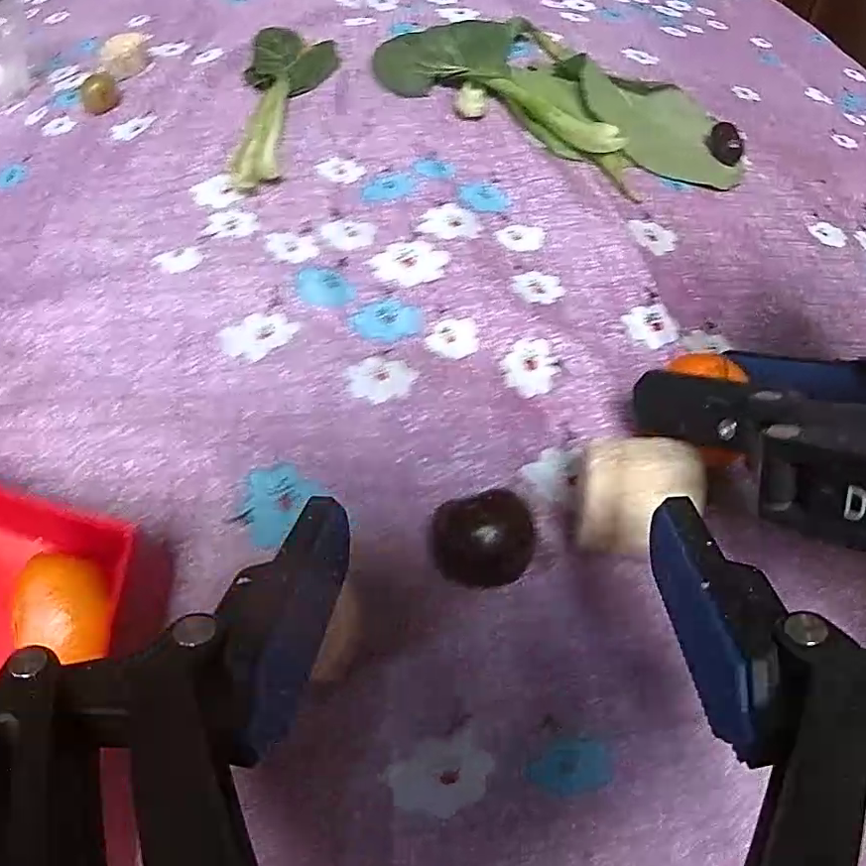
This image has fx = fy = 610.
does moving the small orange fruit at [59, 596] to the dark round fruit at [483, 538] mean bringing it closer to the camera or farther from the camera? Farther
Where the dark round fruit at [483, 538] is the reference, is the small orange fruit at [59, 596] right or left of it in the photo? Left
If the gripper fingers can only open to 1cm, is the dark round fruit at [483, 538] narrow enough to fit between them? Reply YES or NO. NO
